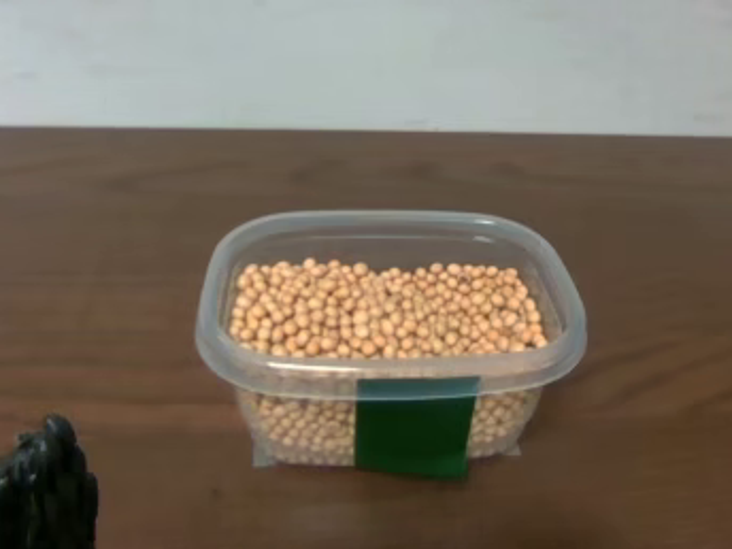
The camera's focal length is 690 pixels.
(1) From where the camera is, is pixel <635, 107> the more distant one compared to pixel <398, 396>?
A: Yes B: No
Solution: A: Yes
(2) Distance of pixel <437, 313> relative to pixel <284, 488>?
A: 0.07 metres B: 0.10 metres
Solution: B: 0.10 metres
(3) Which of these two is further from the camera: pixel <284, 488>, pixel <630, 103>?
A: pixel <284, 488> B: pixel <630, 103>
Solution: B: pixel <630, 103>
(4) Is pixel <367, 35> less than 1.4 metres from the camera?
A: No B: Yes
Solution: B: Yes
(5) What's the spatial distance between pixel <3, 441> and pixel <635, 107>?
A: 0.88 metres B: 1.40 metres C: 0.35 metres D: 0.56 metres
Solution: D: 0.56 metres
